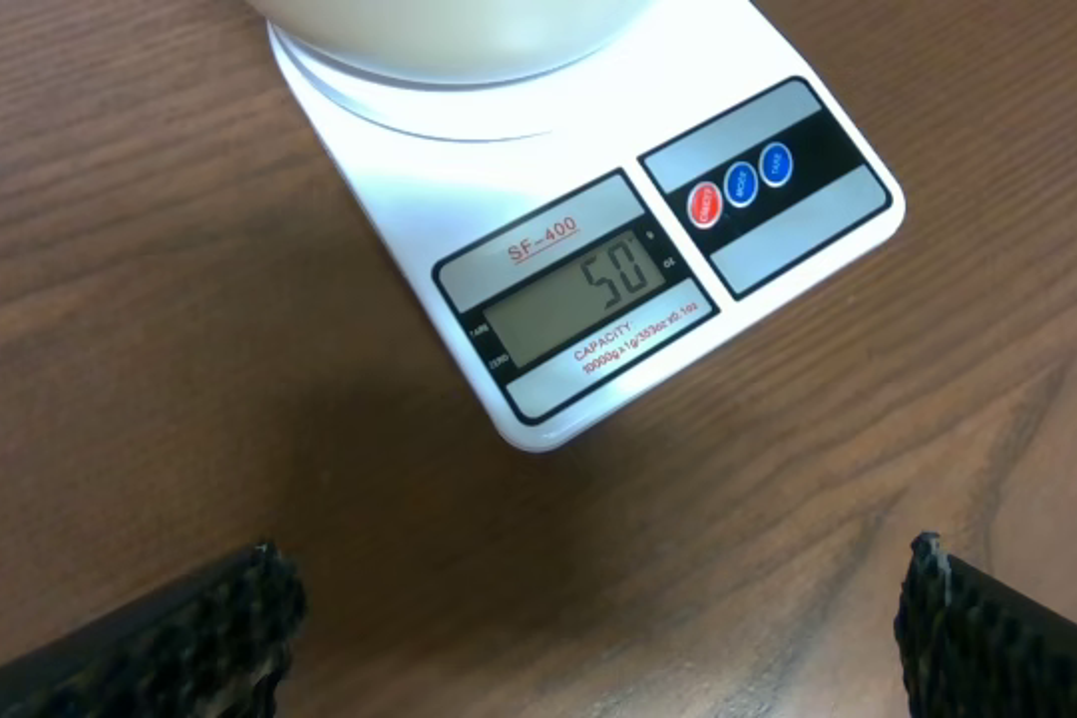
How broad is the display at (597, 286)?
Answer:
0.8in
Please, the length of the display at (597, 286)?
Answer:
2.0in
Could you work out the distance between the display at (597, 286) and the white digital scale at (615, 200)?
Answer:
1.1in
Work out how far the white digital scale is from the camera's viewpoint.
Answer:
7.8in
